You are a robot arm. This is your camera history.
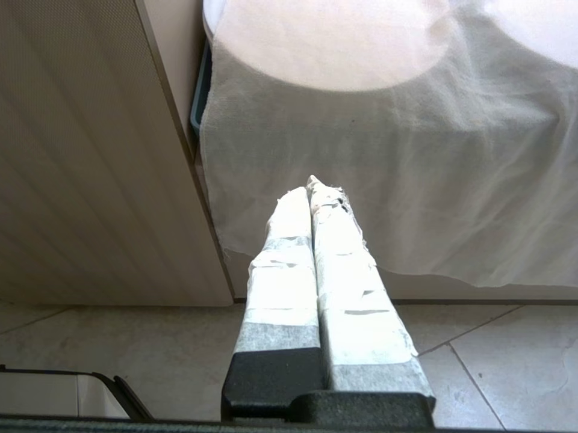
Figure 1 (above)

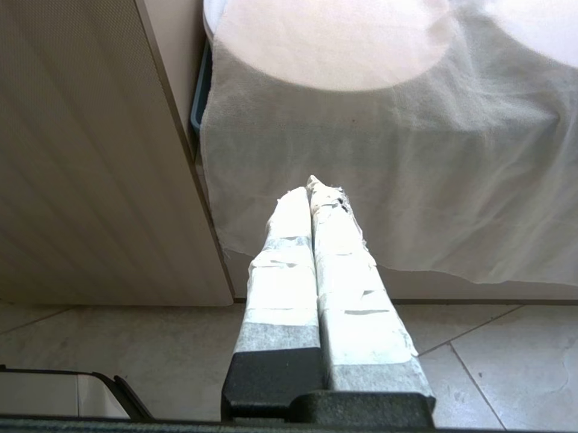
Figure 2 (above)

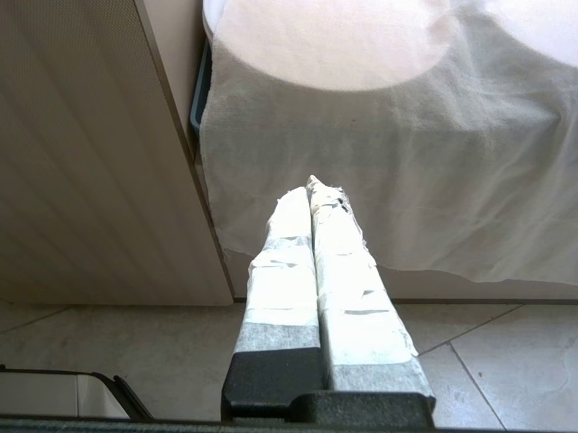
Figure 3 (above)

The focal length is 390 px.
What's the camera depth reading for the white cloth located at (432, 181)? 37.3 cm.
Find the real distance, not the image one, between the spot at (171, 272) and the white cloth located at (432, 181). 36.6 cm.
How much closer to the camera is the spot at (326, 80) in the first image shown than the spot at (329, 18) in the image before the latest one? 4.8 cm.
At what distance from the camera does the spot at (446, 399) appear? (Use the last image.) 62.4 cm.
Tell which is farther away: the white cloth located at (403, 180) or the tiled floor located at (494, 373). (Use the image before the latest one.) The tiled floor.
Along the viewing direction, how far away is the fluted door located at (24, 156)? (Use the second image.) 32.6 cm.
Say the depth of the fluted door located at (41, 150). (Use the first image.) 32.1 cm.
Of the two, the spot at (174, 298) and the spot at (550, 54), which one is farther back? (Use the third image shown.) The spot at (174, 298).
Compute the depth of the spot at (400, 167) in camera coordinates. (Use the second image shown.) 35.6 cm.
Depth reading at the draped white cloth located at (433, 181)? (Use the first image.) 37.4 cm.
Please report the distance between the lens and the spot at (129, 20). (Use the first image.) 22.7 cm.
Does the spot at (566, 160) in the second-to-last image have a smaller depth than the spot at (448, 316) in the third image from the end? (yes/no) Yes.
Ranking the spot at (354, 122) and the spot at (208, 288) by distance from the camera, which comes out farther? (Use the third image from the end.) The spot at (208, 288).
